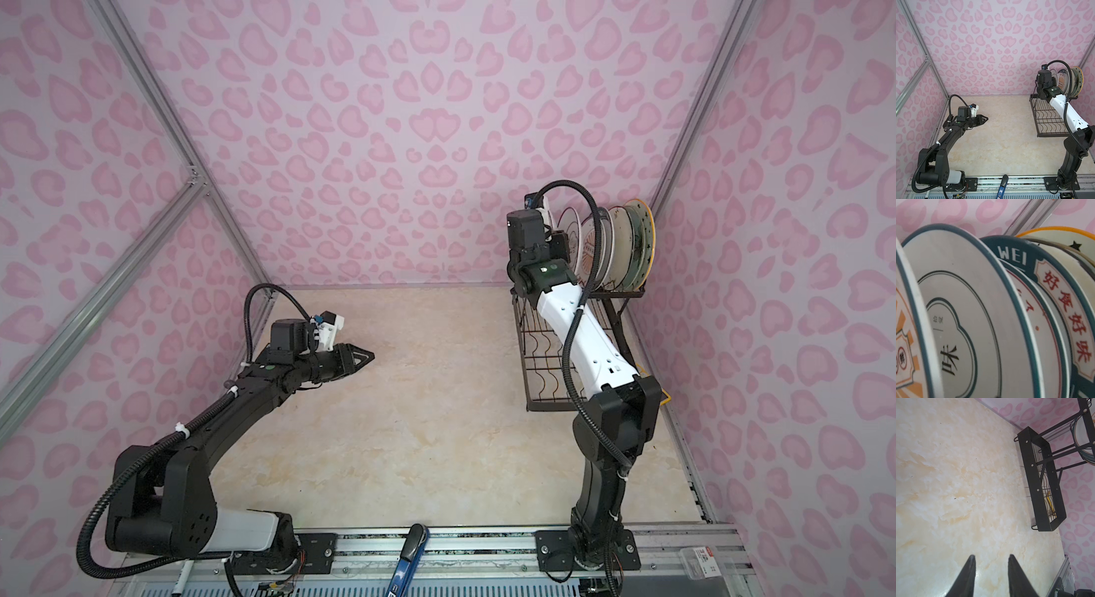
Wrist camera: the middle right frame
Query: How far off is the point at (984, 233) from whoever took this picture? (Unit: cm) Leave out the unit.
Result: 44.6
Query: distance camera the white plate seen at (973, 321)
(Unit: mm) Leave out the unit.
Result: 167
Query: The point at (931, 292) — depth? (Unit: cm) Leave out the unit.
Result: 19.8
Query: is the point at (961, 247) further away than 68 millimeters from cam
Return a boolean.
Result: true
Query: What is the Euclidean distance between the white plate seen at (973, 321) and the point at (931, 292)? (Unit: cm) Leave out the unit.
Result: 5.5
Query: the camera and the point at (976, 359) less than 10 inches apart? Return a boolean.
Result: true
